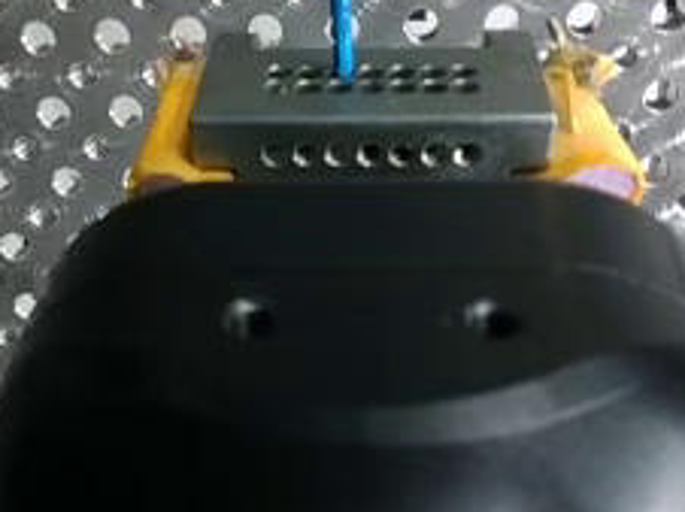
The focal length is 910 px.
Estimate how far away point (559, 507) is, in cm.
6.8
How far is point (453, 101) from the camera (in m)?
0.119
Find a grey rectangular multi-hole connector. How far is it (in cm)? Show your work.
Position in the image: (441, 113)
Endpoints: (195, 107), (553, 107)
Span in the image = 553 - 195 = 358 px
Actual span ~ 4.6 cm
Depth = focal length * actual span / span in the image = 910 * 4.6 / 358 = 11.7 cm
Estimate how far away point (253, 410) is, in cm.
7.0
